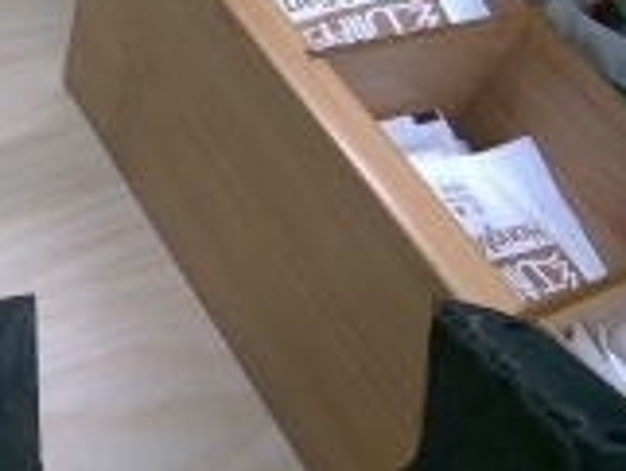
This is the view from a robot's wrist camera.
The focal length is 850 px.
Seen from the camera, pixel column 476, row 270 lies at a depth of 15.9 centimetres.
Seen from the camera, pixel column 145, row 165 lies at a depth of 23.1 centimetres.
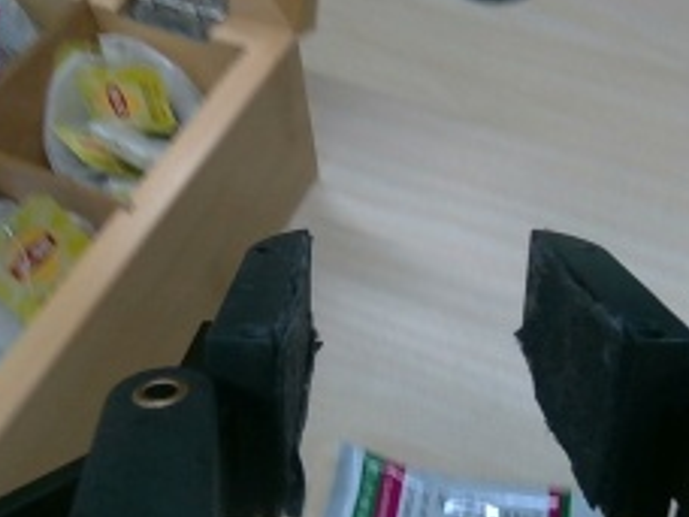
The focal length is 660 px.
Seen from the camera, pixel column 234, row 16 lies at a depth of 22.1 centimetres.
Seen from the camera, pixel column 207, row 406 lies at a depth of 6.7 centimetres.
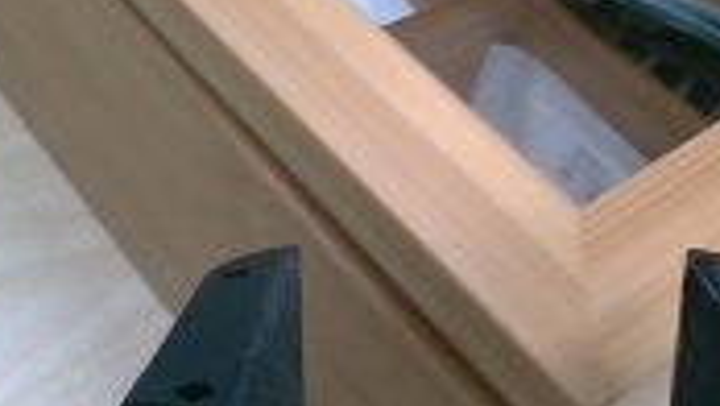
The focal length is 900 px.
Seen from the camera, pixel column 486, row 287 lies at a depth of 11.4 centimetres.
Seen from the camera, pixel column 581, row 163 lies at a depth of 19.3 centimetres.
